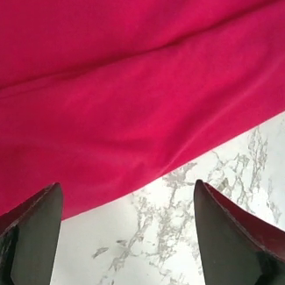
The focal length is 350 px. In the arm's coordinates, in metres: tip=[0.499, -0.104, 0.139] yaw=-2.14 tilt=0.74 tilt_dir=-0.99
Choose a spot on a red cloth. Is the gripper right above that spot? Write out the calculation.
Red cloth: pixel (133, 67)
Going straight down, the gripper lands at: (72, 139)
Offset right in the image: about 0.046 m
Offset up in the image: about 0.053 m
Image right, in the arm's axes = (cos(yaw), sin(yaw)) = (cos(-2.14), sin(-2.14)) = (-0.539, -0.842)
Image up, in the arm's axes = (-sin(yaw), cos(yaw)) = (0.842, -0.539)
Move = offset right * image right + offset up * image up = 0.046 * (-0.539, -0.842) + 0.053 * (0.842, -0.539) = (0.020, -0.067) m
Target = tip + move = (0.499, -0.104) + (0.020, -0.067) = (0.519, -0.171) m
Length of the move = sqrt(0.020^2 + (-0.067)^2) = 0.070 m
Lined up (within 0.02 m)? 0.070 >= 0.02, so no
